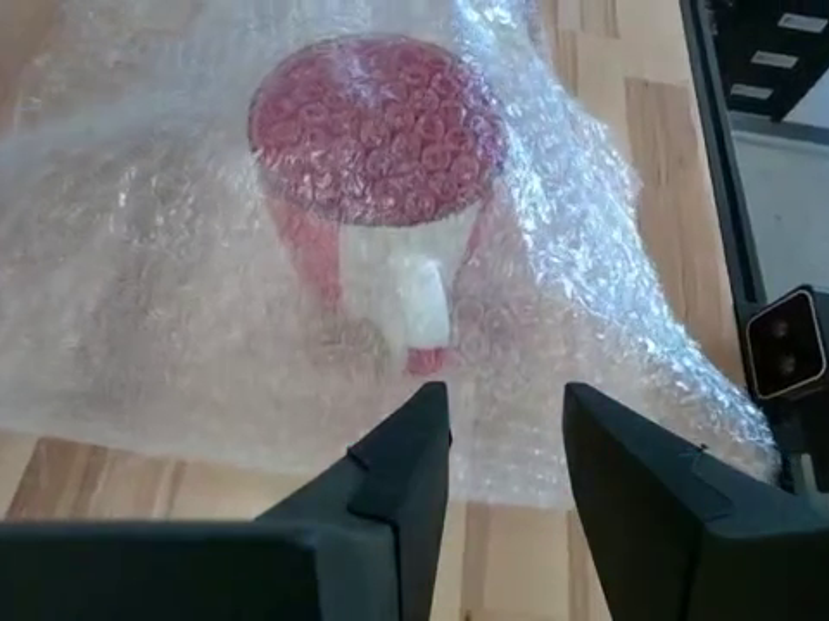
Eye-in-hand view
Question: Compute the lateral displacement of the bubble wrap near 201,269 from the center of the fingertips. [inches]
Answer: Left 5.4in

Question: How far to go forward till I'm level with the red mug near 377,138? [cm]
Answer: 10.2cm

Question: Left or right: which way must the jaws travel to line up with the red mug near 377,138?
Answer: Left

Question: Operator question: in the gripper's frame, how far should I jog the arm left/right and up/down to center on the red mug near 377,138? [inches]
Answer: Left 1.5in; up 1.9in

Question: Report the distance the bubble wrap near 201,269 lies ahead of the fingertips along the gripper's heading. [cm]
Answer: 16.7cm

